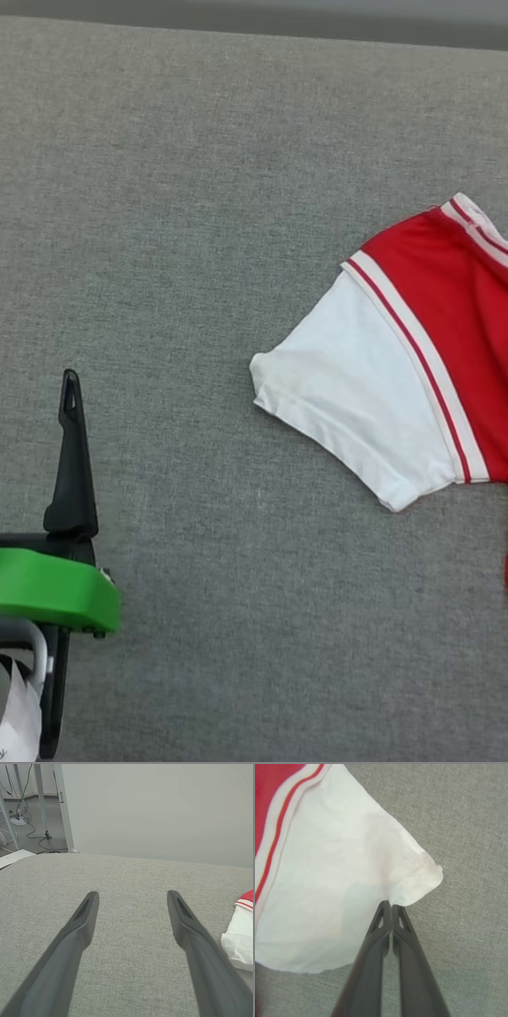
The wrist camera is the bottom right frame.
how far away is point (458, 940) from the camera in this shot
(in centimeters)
12.6
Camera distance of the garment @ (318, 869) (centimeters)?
12.6
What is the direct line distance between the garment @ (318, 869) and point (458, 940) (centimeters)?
11.5
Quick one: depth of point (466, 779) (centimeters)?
12.9
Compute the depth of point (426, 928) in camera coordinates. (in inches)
5.0
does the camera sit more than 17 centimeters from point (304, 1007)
No
